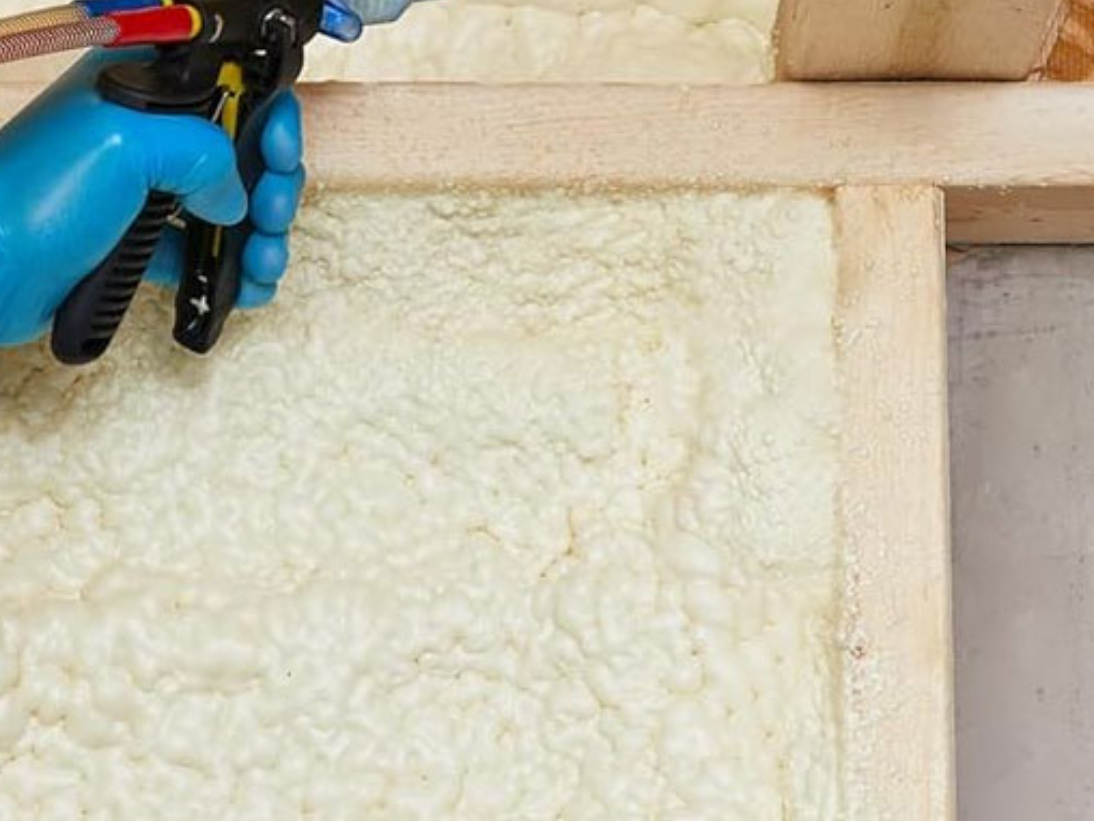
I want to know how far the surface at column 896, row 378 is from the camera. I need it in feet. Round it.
6 ft
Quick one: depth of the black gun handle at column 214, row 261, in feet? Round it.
6 ft
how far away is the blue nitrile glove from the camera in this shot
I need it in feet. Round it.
6 ft
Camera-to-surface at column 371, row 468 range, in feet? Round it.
6 ft
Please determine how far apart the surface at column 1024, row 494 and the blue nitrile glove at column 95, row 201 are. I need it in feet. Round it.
2 ft
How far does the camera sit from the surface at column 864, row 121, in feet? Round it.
6 ft
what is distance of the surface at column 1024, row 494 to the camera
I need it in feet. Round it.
7 ft
